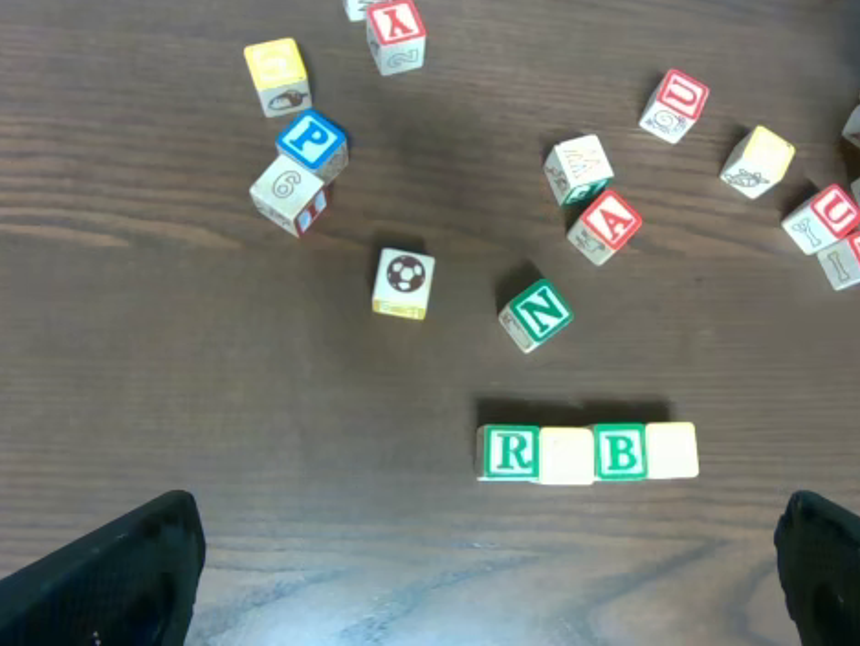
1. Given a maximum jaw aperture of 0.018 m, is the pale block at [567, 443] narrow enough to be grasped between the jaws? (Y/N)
N
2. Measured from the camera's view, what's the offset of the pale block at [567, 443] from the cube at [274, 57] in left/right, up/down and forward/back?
Right 0.168 m, then down 0.220 m, then back 0.026 m
